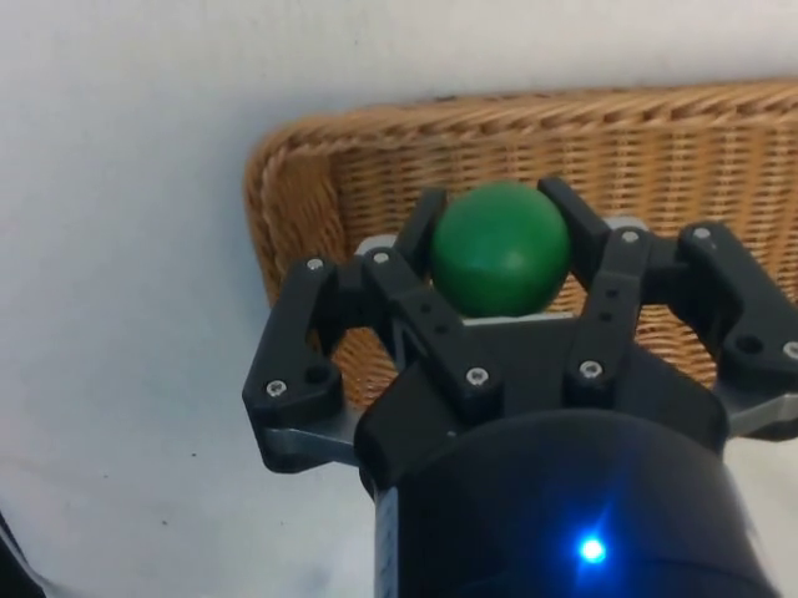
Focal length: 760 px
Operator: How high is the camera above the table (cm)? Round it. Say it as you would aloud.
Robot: thirty-four centimetres
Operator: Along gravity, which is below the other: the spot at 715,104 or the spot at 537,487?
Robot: the spot at 715,104
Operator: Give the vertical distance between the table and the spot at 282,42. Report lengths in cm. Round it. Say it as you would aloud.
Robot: zero centimetres
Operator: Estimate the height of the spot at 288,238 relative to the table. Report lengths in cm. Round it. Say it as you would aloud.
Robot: six centimetres
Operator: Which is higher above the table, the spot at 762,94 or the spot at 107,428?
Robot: the spot at 762,94
